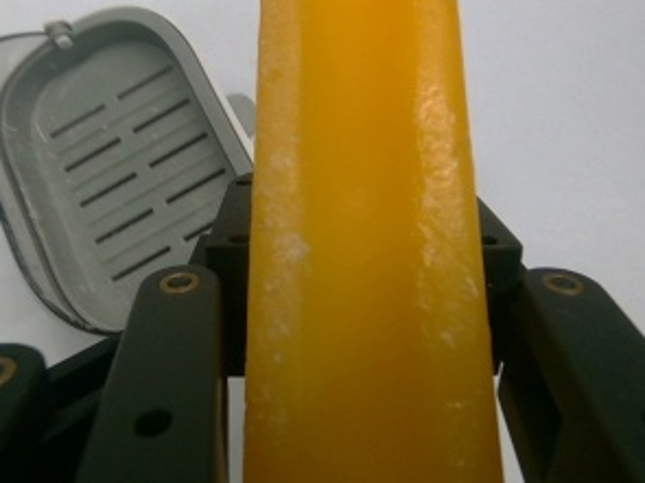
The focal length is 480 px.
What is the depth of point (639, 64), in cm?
26.7
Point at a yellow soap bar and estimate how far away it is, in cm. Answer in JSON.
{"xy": [368, 379], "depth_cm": 6.8}
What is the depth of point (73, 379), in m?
0.070
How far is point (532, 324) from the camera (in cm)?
7.3
